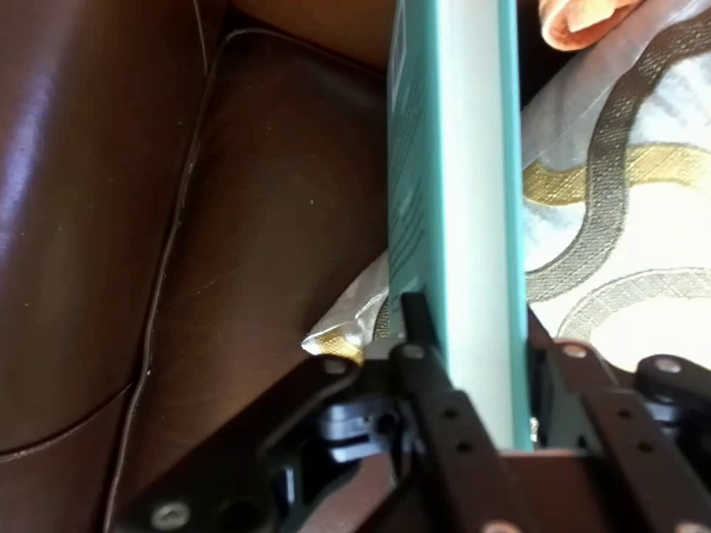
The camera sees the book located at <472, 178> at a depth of 0.15 metres.
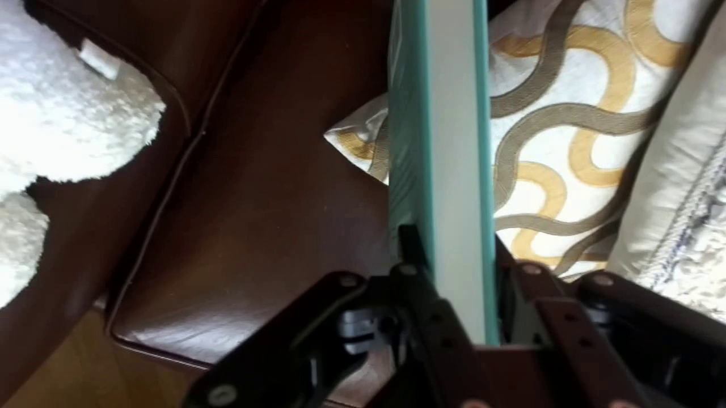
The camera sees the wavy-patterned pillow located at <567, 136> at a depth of 0.38 metres.
